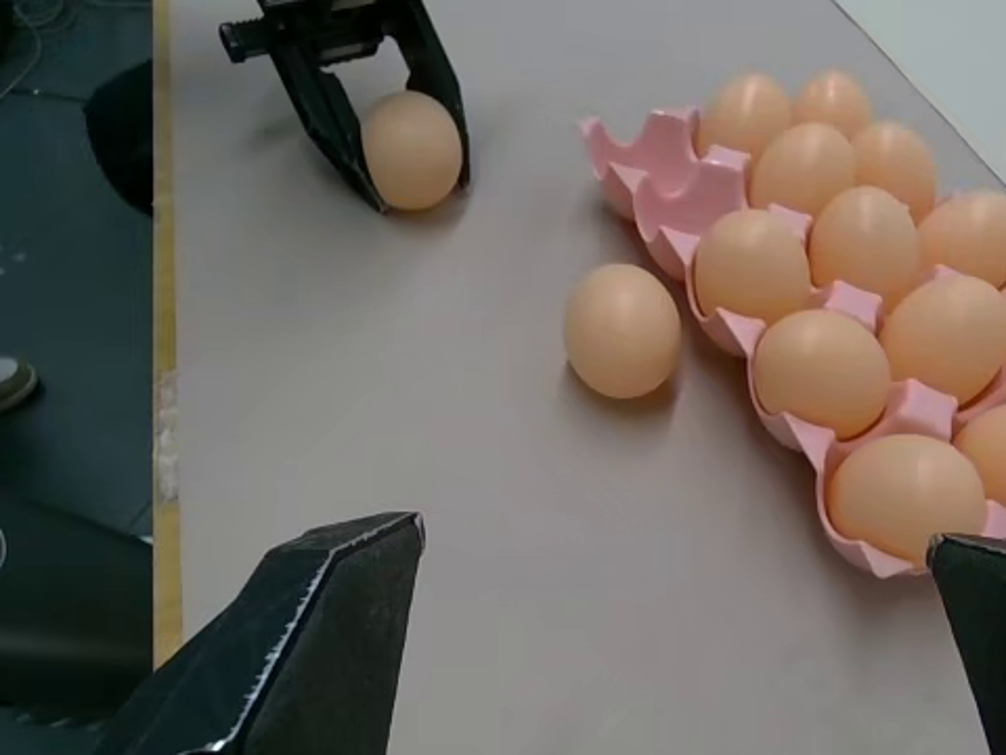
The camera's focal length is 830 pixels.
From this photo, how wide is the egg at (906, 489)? Approx. 4.1 centimeters
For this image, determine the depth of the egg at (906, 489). Approx. 22.3 centimeters
